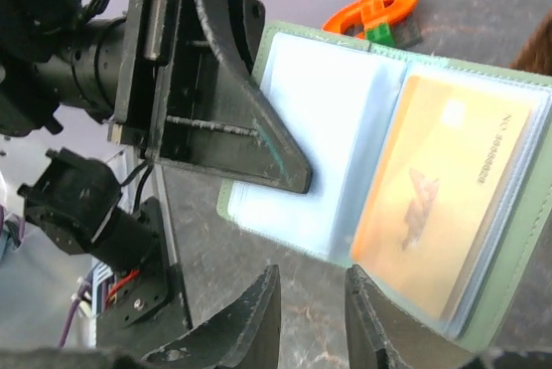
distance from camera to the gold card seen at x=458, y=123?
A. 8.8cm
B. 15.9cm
B.
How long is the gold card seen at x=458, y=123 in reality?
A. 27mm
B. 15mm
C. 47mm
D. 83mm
D.
